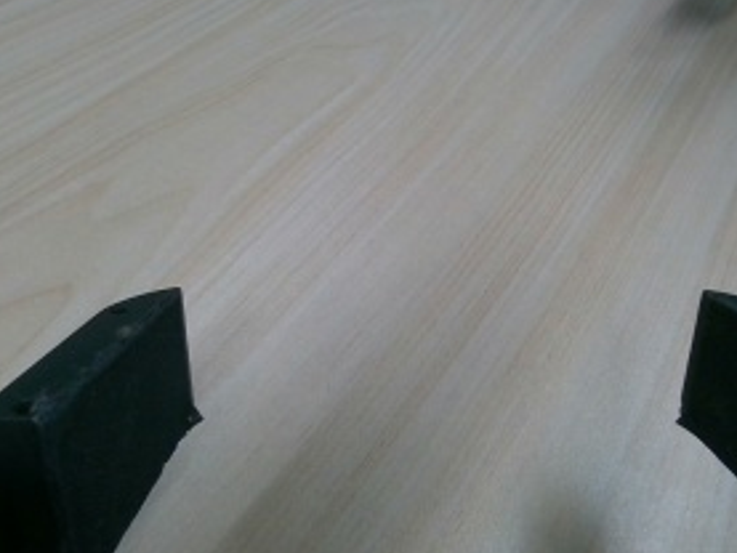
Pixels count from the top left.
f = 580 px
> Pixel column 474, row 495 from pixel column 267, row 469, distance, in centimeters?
4.2 centimeters
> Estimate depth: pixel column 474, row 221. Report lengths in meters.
0.159 meters
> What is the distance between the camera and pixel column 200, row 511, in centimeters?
11.2 centimeters
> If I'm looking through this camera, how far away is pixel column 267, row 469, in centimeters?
11.7 centimeters
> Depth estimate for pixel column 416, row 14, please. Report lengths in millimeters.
224 millimeters
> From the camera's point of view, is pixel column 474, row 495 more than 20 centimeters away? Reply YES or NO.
NO
